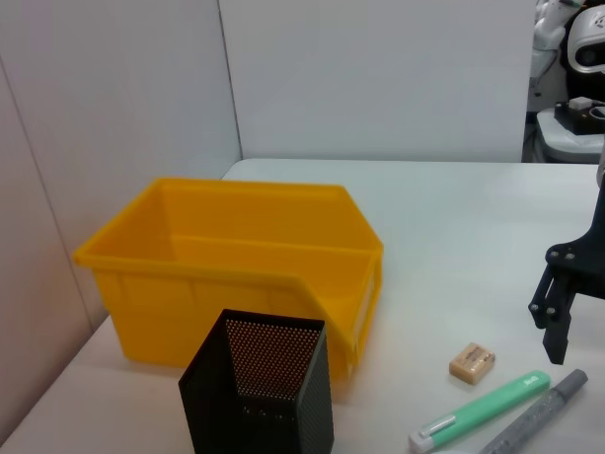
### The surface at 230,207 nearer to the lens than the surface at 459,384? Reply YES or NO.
NO.

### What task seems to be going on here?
Probably picking up or tidying stationery.

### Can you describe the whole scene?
A white table with pale panels behind it holds a yellow bin, a black mesh holder, a small tan block, and a green and a grey pen-like item. A dark gripper finger reaches in from the right, and part of a white and black machine shows in the top right corner.

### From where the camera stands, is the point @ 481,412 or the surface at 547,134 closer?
The point @ 481,412.

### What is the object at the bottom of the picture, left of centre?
It is a black mesh holder, like a pen cup.

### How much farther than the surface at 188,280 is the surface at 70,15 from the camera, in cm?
7.8 centimetres.

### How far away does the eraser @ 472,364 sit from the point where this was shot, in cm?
47.1 centimetres.

